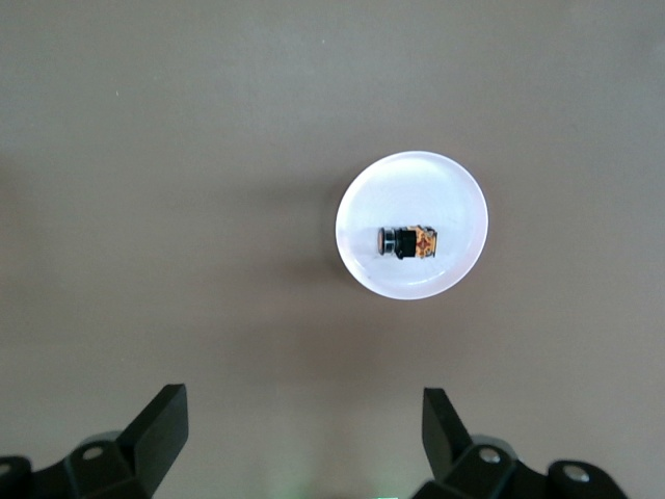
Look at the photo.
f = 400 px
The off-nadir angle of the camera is 17°.
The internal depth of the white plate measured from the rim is 12 mm.
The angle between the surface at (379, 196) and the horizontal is 5°.
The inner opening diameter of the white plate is 175 mm.
